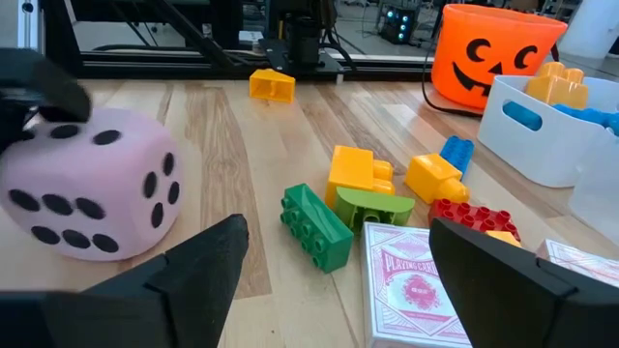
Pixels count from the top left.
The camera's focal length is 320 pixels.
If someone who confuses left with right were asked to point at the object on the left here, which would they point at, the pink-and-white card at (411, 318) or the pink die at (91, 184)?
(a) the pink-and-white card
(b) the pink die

(a) the pink-and-white card

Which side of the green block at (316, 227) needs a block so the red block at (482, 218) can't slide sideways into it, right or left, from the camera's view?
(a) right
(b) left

(a) right

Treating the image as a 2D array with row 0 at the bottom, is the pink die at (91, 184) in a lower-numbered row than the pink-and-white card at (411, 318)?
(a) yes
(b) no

(b) no

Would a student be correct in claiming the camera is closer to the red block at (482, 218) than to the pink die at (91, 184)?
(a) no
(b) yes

(a) no

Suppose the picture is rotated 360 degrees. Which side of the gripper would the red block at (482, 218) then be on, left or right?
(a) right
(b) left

(a) right

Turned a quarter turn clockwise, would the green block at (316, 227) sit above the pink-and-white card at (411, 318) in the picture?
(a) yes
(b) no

(a) yes

